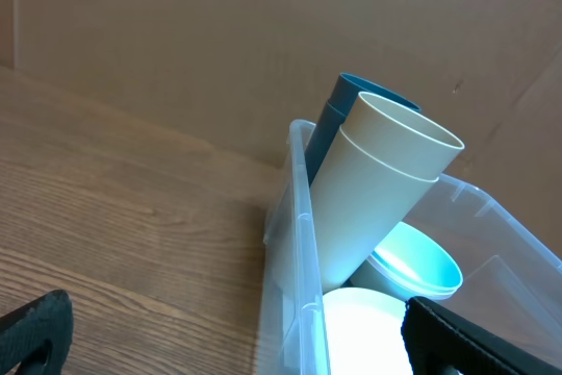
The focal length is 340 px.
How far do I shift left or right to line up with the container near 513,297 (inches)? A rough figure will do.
Right by 11 in.
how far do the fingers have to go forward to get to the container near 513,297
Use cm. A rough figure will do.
About 19 cm.
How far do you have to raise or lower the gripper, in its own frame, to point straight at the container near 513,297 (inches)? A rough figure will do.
Down by 7 in.
